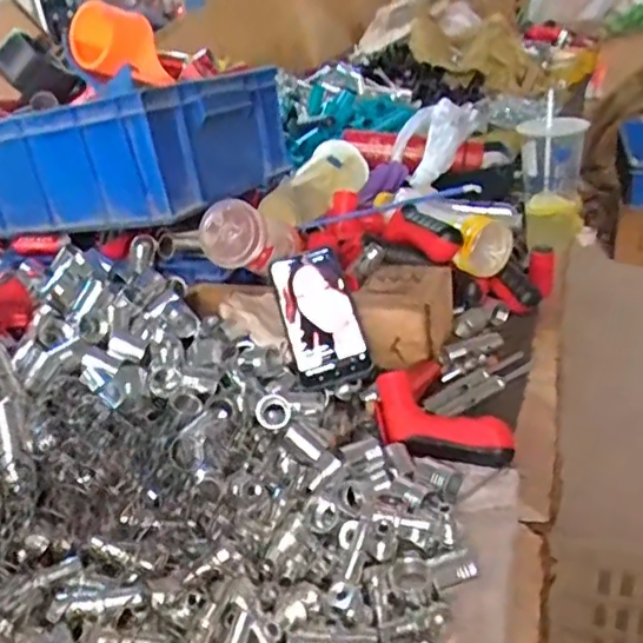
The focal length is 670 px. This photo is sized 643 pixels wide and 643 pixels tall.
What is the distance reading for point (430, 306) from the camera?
768mm

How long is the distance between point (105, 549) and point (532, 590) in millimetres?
298

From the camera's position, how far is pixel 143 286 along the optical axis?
70.4cm

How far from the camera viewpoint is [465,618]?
0.456 m

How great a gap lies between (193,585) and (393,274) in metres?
0.429

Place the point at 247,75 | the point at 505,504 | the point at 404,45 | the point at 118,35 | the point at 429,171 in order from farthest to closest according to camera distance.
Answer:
1. the point at 404,45
2. the point at 429,171
3. the point at 247,75
4. the point at 118,35
5. the point at 505,504

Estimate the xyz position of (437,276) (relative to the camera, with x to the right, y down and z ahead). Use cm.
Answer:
(13.1, -5.1, 75.7)

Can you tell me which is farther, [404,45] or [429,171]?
[404,45]

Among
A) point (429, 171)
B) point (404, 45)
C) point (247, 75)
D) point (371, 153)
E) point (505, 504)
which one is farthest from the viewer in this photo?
point (404, 45)

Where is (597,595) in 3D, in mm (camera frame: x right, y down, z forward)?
(353, 350, 854)

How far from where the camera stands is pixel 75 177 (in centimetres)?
77.5

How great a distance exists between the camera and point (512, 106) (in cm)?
147.6

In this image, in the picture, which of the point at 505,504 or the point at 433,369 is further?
the point at 433,369

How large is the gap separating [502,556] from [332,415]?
20.5 centimetres

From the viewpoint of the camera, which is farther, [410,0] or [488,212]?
[410,0]

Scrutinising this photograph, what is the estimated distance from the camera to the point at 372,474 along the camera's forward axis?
564mm

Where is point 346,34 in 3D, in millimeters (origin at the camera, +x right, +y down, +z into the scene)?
(71, -804, 1875)

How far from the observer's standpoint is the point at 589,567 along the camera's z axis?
32.24 inches

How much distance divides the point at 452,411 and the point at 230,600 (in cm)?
30.8

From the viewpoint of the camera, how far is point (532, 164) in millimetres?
913

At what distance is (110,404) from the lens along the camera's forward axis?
1.829 ft

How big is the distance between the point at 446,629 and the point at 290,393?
0.855 ft

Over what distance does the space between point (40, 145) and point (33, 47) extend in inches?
4.59
